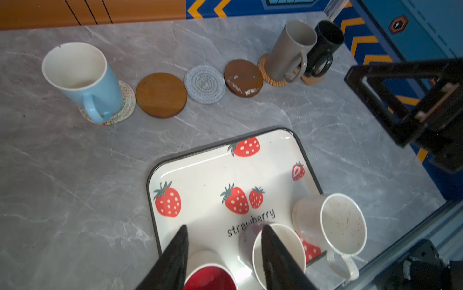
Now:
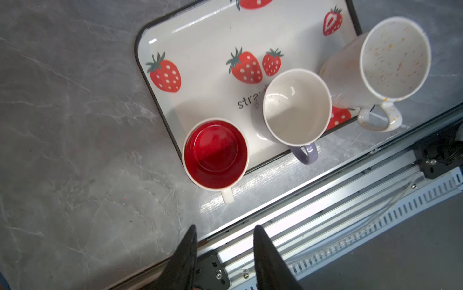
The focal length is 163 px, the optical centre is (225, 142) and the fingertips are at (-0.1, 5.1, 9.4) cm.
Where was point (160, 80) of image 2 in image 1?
[162, 206]
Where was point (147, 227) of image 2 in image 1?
out of view
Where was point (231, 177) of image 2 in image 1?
out of view
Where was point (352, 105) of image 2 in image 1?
[320, 246]
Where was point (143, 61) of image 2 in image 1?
[152, 188]
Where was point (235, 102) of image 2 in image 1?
[225, 230]
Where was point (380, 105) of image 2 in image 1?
[341, 256]
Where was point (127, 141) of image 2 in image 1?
[113, 267]
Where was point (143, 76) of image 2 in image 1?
[148, 200]
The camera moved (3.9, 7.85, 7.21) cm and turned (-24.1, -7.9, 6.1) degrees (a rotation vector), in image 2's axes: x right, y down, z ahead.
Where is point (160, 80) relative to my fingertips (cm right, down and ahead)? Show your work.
In image 1: (162, 206)
Lens distortion: small, but non-square pixels can throw off triangulation
Estimated depth ≈ 26.6 cm
Right of the camera ≈ -10.8 cm
Down from the camera ≈ -9.4 cm
From the fingertips = (right, down, depth) − fingertips = (-10.8, -9.4, 26.6) − (-0.1, 5.1, 9.4) = (-10.7, -14.5, 17.2) cm
Is that point where the fingertips would close? no
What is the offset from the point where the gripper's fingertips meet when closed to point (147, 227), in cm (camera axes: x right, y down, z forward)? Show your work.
In image 1: out of view, so can't triangulate
Estimated depth ≈ 28.8 cm
Right of the camera ≈ -13.8 cm
Down from the camera ≈ 14.1 cm
From the fingertips = (right, down, depth) − fingertips = (-13.8, 14.1, 28.8) − (-0.1, 5.1, 9.4) = (-13.7, 9.0, 19.4) cm
Is that point where the fingertips would close? no
